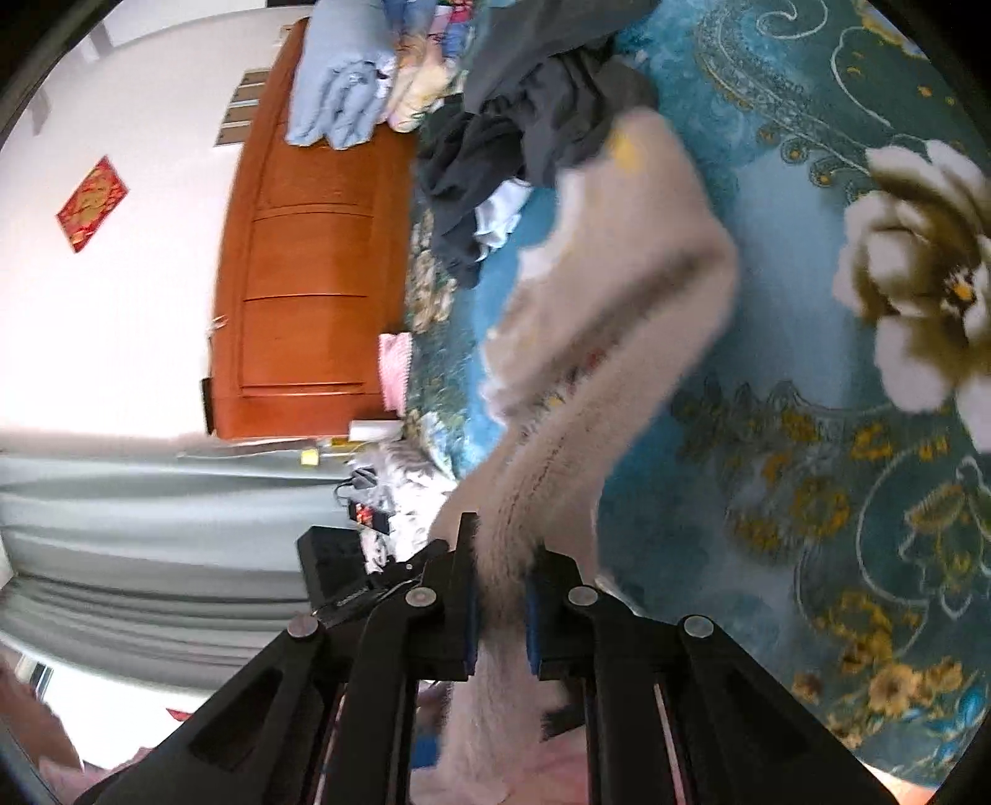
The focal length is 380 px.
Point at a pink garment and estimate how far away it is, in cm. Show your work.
Location: (394, 347)
Opposite edges: (395, 334), (395, 411)
Size in the image = 411 − 334 = 77 px
Real size ≈ 22.4 cm
Distance from the camera = focal length × real size / size in the image = 380 × 22.4 / 77 = 110.5 cm
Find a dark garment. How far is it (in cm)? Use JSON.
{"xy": [545, 99], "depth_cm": 28.5}
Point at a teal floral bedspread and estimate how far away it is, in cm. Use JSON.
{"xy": [806, 496], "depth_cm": 16.3}
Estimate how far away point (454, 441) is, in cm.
70.0
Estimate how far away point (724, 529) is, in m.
0.219
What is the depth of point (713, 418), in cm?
22.9
